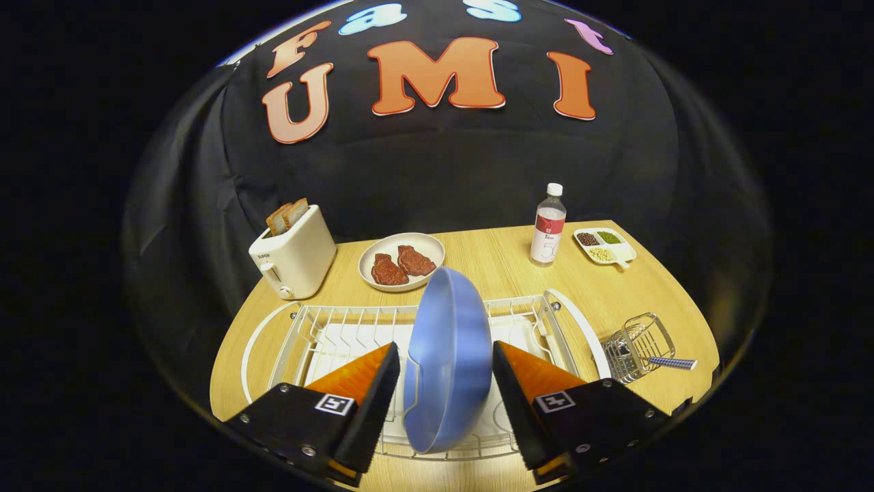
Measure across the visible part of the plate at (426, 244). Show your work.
Actual size ≈ 19.6 cm
Opposite edges: (360, 272), (445, 251)
Size in the image = sqrt((445 - 360)^2 + (272 - 251)^2) = 88 px
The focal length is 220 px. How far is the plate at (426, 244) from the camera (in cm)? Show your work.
Depth = focal length * actual size / size in the image = 220 * 19.6 / 88 = 49.0 cm
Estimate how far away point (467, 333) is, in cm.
12.0
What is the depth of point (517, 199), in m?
0.625
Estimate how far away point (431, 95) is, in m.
0.425
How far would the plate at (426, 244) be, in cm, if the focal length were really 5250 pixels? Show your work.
Depth = focal length * actual size / size in the image = 5250 * 19.6 / 88 = 1169.3 cm
